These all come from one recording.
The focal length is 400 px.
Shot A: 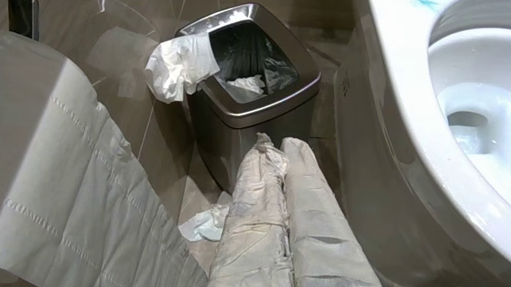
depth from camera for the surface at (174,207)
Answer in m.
0.787
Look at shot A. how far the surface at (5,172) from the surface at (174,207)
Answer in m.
0.646
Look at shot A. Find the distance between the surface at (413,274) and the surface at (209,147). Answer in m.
0.440
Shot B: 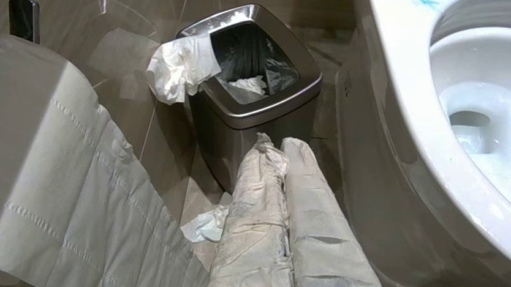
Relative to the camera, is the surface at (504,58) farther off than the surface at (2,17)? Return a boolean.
true
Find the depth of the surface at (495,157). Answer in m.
0.615
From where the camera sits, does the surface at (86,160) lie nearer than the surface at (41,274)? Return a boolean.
false
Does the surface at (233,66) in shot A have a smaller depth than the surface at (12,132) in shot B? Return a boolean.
false
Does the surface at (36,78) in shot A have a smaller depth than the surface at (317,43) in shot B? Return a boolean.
true
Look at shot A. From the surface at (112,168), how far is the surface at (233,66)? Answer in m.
0.563
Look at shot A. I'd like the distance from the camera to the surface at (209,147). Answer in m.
0.737
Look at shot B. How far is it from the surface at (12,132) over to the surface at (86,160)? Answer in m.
0.047
